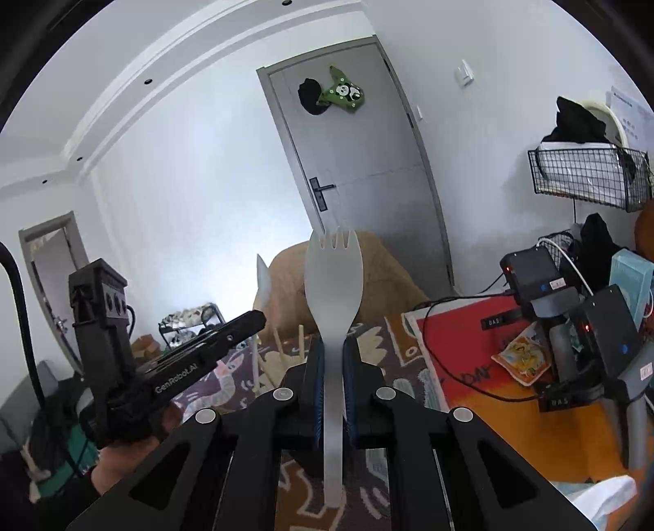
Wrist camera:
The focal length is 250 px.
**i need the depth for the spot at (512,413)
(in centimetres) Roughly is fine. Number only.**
22

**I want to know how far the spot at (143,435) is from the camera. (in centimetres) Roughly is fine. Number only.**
11

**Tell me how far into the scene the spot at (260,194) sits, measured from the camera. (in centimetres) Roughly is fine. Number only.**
163

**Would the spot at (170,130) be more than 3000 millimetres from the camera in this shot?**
no

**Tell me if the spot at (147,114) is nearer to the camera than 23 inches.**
no

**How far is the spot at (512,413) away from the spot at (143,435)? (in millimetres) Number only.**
378

